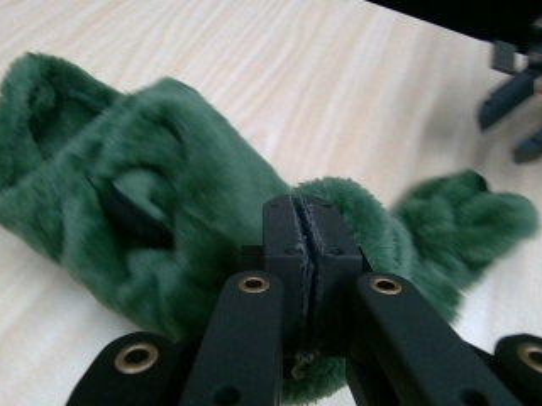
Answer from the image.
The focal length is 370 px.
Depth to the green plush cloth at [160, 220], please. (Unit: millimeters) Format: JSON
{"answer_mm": 167}
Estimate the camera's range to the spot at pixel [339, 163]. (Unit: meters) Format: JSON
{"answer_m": 0.252}
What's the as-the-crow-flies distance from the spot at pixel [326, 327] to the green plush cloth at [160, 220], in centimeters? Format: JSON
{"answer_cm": 10.7}
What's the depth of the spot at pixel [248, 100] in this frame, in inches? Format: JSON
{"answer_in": 10.8}
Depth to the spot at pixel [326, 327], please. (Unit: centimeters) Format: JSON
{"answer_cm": 8.3}
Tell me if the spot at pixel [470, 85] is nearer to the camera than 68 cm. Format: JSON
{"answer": true}
